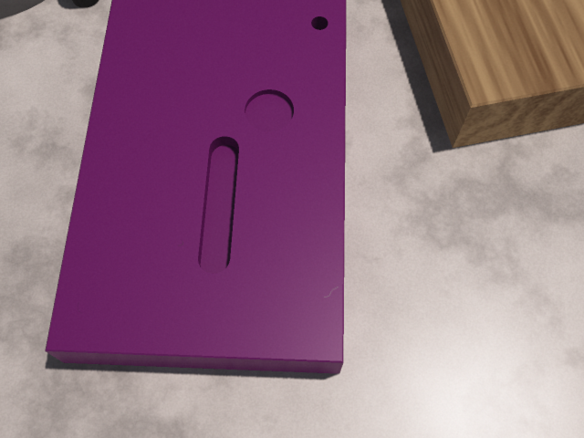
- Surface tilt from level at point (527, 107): 90 deg
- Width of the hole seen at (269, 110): 0.8 inches
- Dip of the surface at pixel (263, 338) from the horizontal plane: 0 deg
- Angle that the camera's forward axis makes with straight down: 24 deg
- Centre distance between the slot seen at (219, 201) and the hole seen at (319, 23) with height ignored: 3.6 inches
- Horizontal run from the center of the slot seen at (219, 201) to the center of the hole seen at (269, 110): 1.7 inches
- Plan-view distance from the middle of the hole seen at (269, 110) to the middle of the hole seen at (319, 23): 1.9 inches
